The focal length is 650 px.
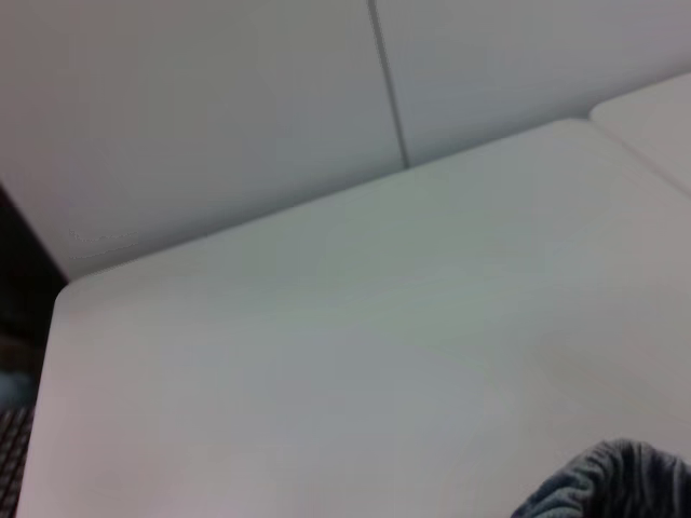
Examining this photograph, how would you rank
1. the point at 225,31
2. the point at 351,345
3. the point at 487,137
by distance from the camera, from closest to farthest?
the point at 351,345 < the point at 225,31 < the point at 487,137

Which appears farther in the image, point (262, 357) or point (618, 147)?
point (618, 147)

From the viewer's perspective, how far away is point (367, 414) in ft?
1.543

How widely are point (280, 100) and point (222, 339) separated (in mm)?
249

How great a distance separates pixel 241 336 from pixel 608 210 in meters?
0.341

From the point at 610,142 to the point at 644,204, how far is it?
4.34 inches

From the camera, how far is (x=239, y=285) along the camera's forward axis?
626mm

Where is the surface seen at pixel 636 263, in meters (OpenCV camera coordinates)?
(0.226, 0.002, 0.523)

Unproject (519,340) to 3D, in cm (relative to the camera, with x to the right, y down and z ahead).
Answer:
(12.6, 6.0, 49.1)

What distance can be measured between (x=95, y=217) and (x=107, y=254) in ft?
0.154

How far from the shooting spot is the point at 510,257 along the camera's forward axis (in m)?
0.565

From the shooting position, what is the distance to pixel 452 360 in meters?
0.490

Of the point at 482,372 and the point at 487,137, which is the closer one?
the point at 482,372

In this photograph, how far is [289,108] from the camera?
66.5 cm

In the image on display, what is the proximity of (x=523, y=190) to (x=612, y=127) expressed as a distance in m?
0.132

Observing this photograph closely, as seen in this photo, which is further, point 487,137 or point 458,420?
point 487,137

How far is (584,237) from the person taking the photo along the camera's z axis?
0.562m

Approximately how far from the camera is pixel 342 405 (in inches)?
19.01

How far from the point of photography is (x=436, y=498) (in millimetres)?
408

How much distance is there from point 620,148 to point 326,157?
0.298 meters

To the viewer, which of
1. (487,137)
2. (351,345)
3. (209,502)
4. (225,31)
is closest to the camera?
(209,502)

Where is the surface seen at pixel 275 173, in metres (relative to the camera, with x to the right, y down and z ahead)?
(-0.082, -0.095, 0.709)

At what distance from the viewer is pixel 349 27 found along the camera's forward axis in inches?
24.62
